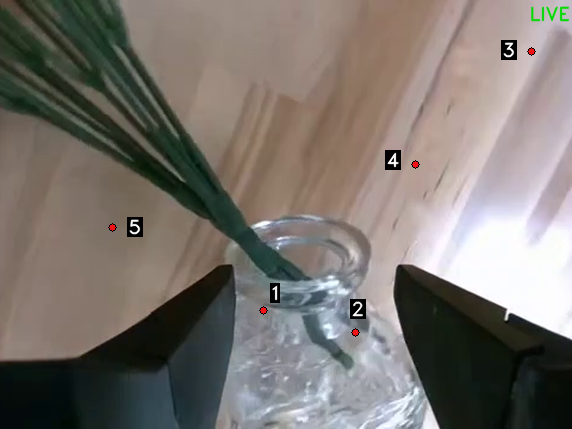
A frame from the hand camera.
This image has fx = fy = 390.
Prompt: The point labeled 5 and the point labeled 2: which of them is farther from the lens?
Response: The point labeled 2.

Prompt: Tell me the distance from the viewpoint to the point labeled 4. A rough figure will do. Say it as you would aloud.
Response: Seventeen centimetres.

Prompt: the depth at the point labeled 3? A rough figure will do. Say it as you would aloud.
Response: Seventeen centimetres.

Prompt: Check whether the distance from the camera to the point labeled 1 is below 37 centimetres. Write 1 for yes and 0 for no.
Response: 1

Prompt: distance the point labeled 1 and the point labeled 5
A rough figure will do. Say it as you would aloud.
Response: Seven centimetres.

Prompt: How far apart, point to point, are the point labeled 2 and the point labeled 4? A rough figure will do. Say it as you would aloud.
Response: Eight centimetres.

